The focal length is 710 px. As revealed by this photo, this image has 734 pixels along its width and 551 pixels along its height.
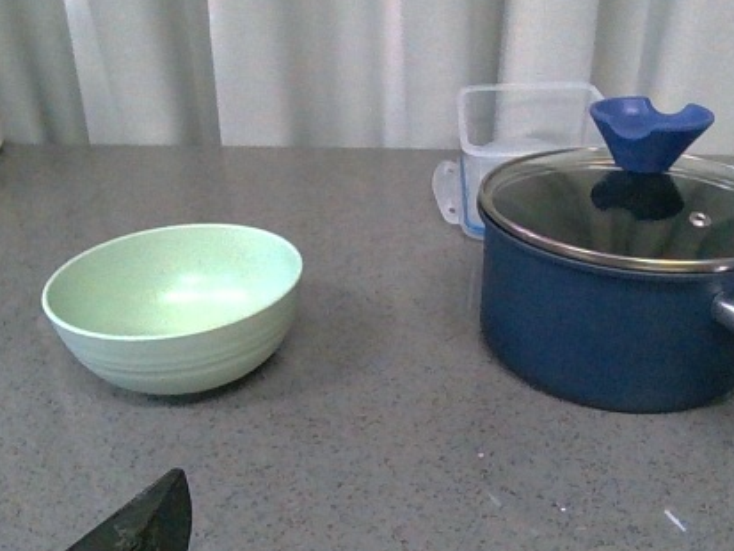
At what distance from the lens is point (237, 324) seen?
13.28 inches

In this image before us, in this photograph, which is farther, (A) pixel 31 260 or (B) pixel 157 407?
(A) pixel 31 260

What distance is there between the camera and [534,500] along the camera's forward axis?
297 millimetres

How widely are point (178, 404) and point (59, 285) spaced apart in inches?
3.48

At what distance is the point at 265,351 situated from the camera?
367 mm

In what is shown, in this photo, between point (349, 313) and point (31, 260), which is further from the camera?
point (31, 260)

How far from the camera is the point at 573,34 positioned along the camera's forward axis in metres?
0.696

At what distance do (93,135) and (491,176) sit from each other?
0.553 m

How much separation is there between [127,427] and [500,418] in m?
0.186

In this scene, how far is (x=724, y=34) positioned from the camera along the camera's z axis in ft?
2.255

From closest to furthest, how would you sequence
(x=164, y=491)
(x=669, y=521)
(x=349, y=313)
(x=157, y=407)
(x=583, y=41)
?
1. (x=164, y=491)
2. (x=669, y=521)
3. (x=157, y=407)
4. (x=349, y=313)
5. (x=583, y=41)

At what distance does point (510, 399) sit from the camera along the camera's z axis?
36.3cm

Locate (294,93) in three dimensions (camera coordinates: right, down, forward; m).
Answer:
(-0.076, -0.192, 0.772)

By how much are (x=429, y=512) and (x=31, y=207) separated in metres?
0.499

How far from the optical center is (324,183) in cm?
67.4

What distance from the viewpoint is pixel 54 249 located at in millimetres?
556

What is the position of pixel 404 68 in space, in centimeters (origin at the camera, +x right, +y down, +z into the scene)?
(3.9, -20.9, 73.6)

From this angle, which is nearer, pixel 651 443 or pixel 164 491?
pixel 164 491

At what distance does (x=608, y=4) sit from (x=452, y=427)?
53.1cm

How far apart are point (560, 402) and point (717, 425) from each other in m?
0.077

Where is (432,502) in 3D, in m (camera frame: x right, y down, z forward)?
(0.028, 0.098, 0.299)

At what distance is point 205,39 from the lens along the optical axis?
76.8 cm

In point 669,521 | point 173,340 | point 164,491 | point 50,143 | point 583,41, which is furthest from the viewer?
point 50,143
